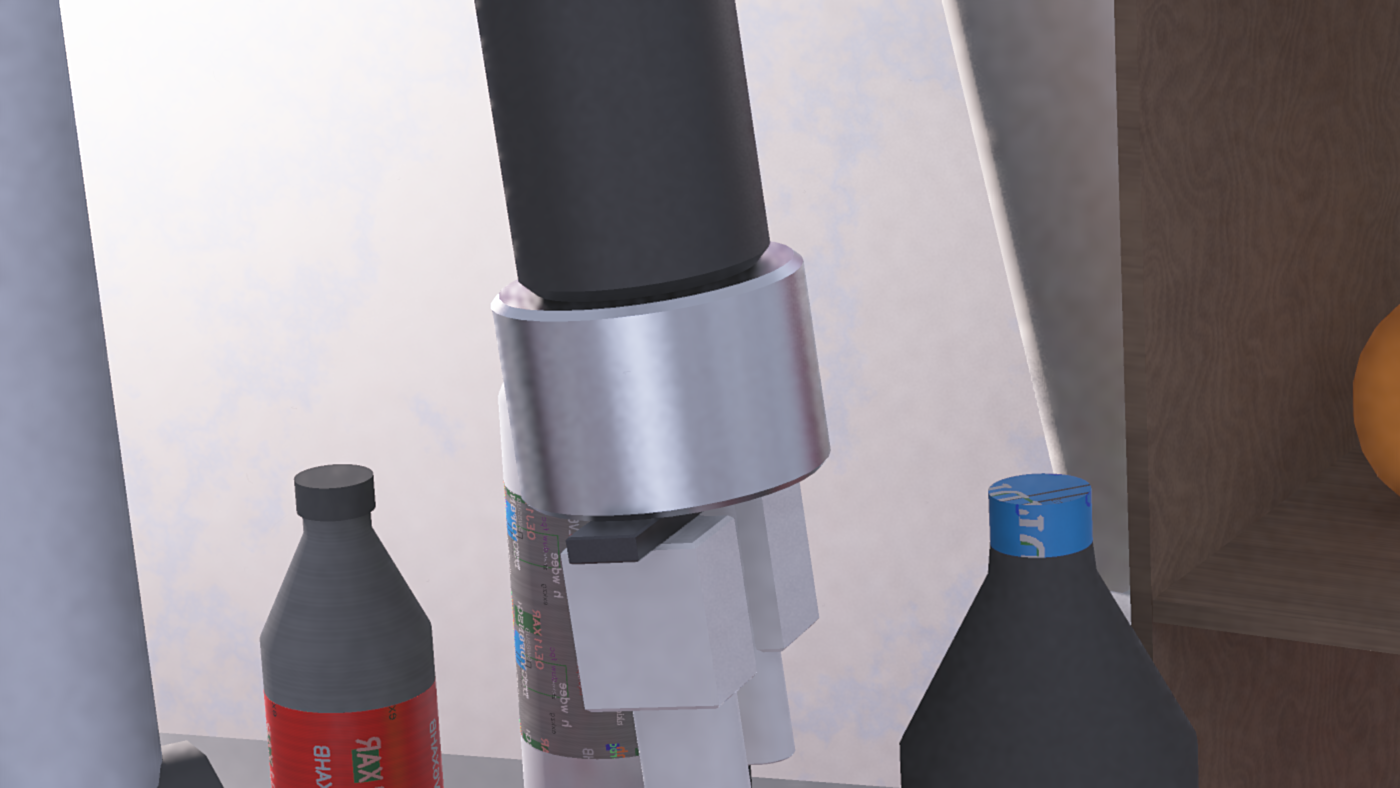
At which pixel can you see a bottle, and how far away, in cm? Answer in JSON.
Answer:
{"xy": [348, 652], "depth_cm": 176.9}

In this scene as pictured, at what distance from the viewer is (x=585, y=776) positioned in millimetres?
1947

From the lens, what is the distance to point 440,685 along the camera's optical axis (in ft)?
7.91

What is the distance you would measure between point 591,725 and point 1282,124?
1.759ft

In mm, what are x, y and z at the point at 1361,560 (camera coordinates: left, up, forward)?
(-206, -52, 1480)

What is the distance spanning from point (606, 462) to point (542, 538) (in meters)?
0.93

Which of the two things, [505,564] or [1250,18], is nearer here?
[1250,18]

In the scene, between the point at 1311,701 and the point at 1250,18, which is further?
the point at 1311,701

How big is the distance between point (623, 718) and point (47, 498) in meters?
0.54

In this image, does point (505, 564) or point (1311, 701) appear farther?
point (505, 564)

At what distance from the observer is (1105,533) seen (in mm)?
1802

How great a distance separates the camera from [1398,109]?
159.5cm

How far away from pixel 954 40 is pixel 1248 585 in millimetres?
340

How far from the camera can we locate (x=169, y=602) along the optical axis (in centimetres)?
244.8

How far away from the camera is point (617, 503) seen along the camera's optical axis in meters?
1.00

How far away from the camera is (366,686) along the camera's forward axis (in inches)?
69.78

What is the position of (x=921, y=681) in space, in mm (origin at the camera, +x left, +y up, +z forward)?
(-108, -141, 2323)

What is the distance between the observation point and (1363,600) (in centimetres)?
144.4
